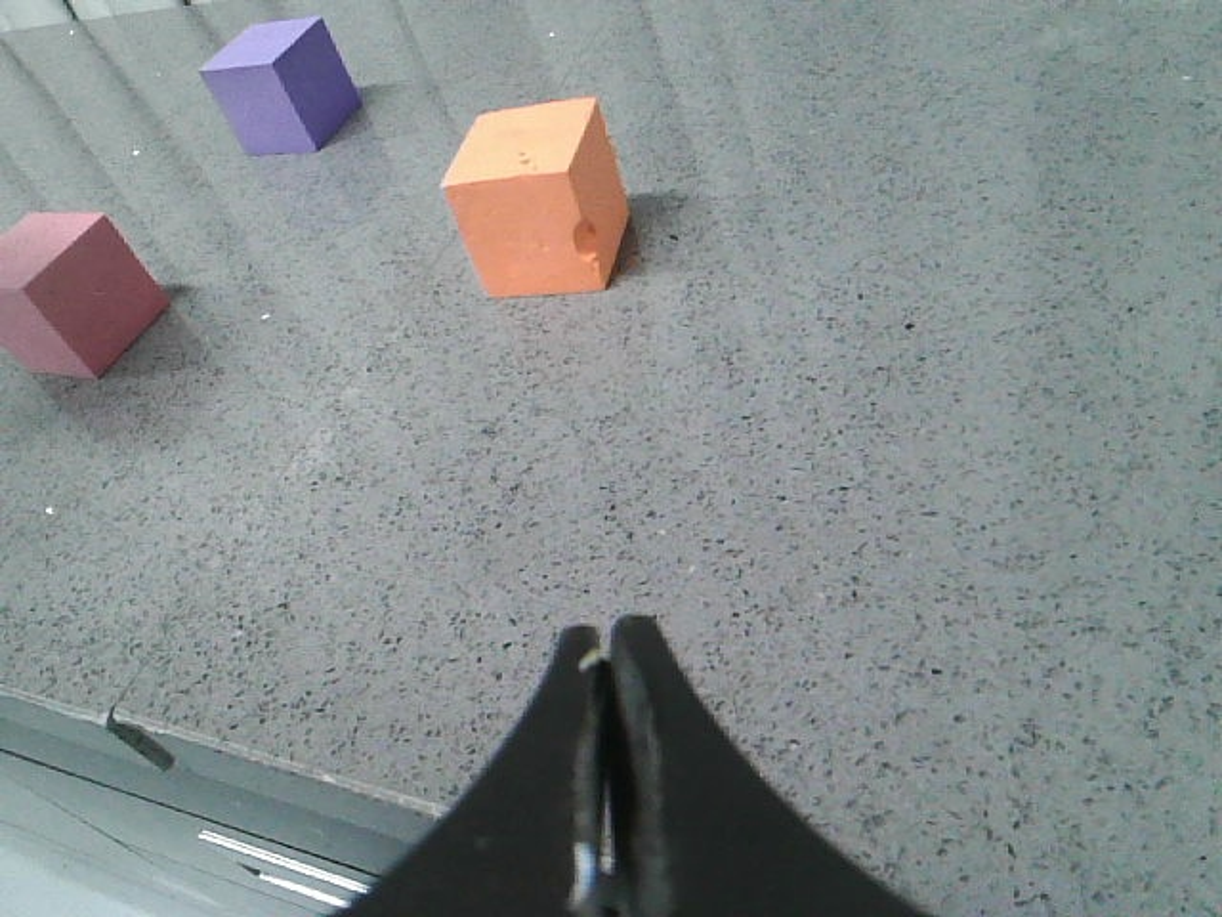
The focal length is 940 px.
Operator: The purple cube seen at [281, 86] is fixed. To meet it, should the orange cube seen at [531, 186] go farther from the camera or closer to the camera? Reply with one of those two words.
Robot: farther
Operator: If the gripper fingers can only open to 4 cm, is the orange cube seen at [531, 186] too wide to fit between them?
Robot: Yes
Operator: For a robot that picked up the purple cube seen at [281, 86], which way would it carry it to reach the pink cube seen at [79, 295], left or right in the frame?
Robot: left
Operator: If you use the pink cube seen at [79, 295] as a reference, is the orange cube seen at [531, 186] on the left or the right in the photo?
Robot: right
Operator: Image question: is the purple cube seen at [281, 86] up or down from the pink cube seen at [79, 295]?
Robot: up
